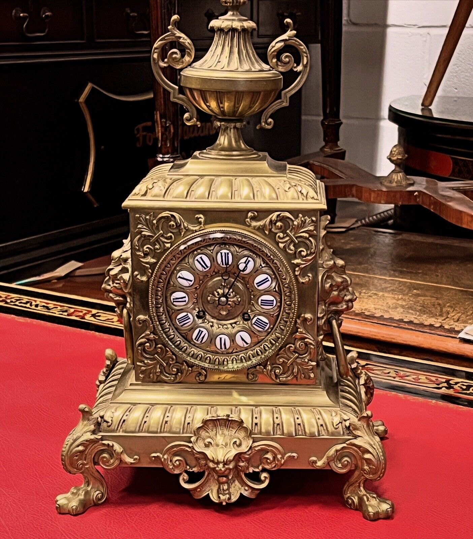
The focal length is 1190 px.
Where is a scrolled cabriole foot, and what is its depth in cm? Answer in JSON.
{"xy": [362, 467], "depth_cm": 100.8}
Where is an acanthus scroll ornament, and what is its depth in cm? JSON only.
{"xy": [223, 459], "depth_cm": 100.5}
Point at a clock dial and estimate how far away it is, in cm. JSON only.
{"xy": [223, 298], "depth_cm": 102.4}
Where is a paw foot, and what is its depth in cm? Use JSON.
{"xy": [79, 500], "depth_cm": 102.3}
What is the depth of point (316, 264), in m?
1.01
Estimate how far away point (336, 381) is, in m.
1.08
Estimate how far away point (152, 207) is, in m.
1.00
